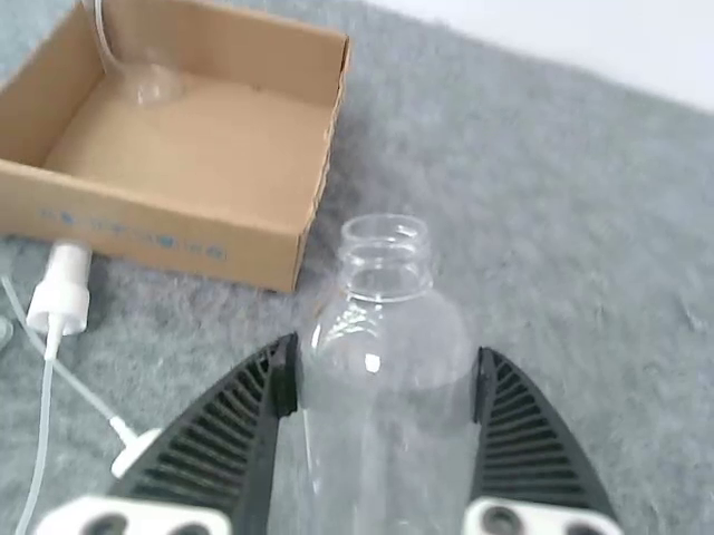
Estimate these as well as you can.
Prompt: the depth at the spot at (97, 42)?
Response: 13.2 inches

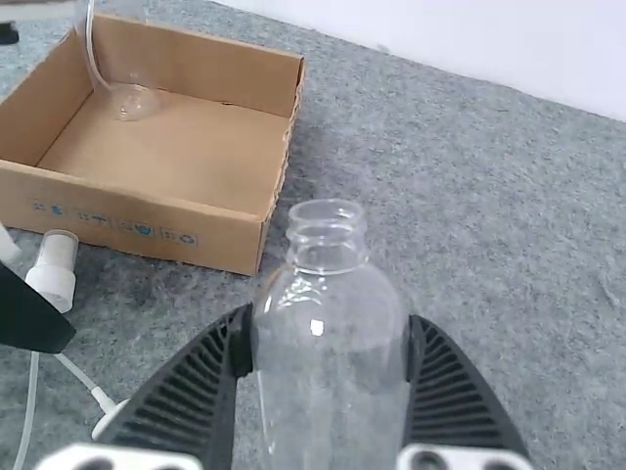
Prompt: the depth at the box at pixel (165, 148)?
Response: 14.4 inches

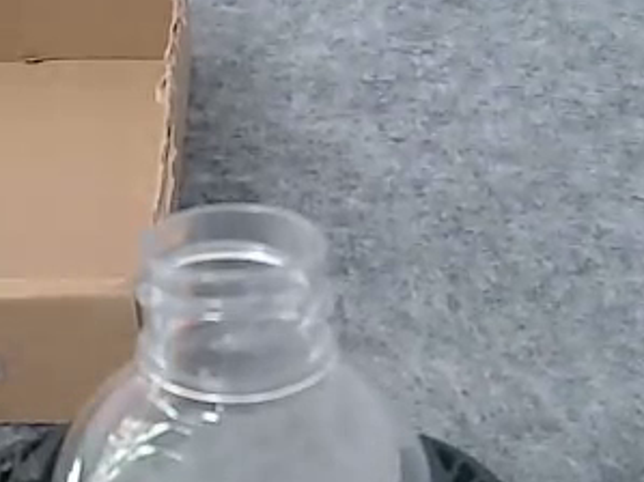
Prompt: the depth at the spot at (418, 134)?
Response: 13.7 inches

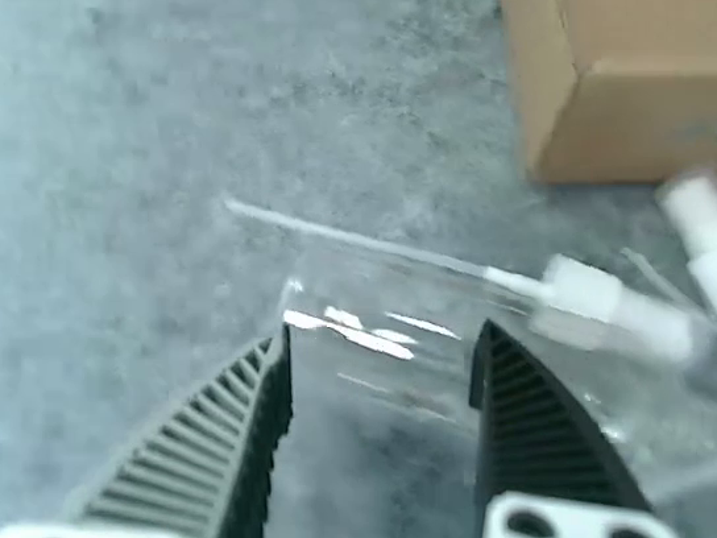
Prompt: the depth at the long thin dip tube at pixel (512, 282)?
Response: 7.0 inches

